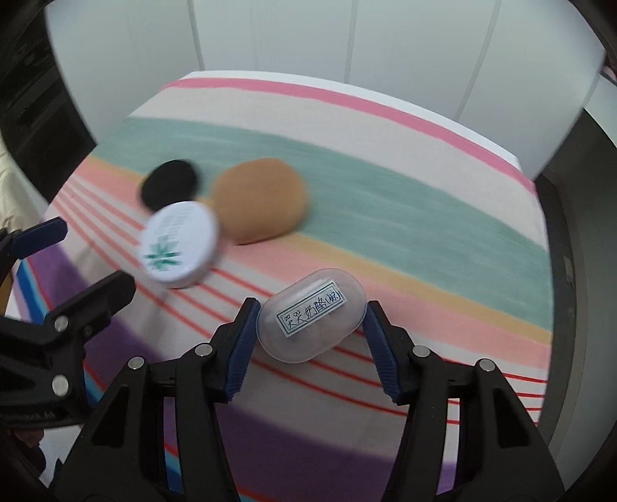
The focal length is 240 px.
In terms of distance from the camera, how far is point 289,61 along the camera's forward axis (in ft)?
2.754

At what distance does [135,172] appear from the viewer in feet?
0.588

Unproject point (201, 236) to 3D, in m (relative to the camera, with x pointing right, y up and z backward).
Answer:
(-0.063, 0.004, -0.130)

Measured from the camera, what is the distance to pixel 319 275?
0.124m

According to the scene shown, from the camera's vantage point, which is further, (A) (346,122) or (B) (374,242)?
(A) (346,122)

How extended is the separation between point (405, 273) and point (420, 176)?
0.092 metres

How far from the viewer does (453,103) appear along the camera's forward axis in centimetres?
65.6

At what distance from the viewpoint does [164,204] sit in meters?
0.153

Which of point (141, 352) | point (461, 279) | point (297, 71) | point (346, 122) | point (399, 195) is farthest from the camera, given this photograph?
point (297, 71)

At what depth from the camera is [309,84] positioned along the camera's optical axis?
0.256 m

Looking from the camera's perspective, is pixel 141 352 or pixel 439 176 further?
pixel 439 176

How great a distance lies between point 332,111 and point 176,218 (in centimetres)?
18.5

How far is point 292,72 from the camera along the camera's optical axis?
88.0cm

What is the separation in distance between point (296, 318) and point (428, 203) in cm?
13.1

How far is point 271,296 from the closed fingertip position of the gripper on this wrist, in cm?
2.3

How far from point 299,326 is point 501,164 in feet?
0.945

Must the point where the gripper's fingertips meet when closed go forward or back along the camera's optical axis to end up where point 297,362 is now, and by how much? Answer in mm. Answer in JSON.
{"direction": "back", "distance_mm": 20}

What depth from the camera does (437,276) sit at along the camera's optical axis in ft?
0.452

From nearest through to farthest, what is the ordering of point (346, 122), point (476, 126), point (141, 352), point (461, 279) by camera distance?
point (141, 352) < point (461, 279) < point (346, 122) < point (476, 126)

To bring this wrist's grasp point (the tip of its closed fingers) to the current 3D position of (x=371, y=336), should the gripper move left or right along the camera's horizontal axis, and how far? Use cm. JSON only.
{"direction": "right", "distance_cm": 2.7}

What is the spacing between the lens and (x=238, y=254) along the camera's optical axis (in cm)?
14.2

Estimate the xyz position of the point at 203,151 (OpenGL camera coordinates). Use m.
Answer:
(-0.096, 0.083, -0.189)

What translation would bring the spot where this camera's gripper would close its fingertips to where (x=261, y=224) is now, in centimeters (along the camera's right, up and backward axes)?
(-3.0, 4.8, -1.2)

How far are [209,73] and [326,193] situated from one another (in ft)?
1.064

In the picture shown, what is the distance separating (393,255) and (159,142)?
0.817ft

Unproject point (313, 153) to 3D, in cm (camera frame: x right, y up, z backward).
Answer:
(0.4, 7.4, -18.7)

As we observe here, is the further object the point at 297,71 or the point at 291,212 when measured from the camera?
the point at 297,71
